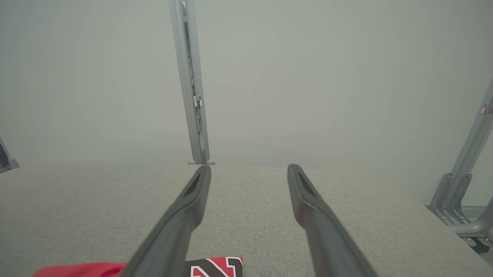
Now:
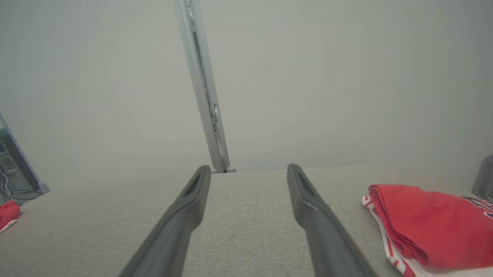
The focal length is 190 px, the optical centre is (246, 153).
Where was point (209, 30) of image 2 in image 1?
[201, 23]
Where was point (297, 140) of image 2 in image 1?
[276, 140]
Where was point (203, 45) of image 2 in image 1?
[194, 36]
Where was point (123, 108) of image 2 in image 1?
[105, 90]
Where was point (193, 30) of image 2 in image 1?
[185, 21]
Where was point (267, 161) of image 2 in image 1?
[246, 157]
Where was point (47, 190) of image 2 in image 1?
[17, 165]
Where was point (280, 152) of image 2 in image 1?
[260, 150]
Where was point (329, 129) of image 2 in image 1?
[306, 133]
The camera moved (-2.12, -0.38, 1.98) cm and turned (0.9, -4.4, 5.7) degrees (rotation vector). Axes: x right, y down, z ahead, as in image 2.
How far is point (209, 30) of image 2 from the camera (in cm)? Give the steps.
Match in image 1: (201, 23)
Lens distortion: small
Without the rotation = (201, 23) rotated by (-0.9, 4.4, -5.7) degrees = (204, 34)
Disparity in x = 204 - 209 = -5 px, too small to triangulate
Depth ~ 58.3 cm
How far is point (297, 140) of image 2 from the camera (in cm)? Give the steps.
Match in image 1: (276, 140)
Lens distortion: small
Without the rotation = (276, 140) rotated by (-0.9, 4.4, -5.7) degrees = (290, 139)
Disparity in x = 290 - 297 = -7 px, too small to triangulate
Depth ~ 68.7 cm
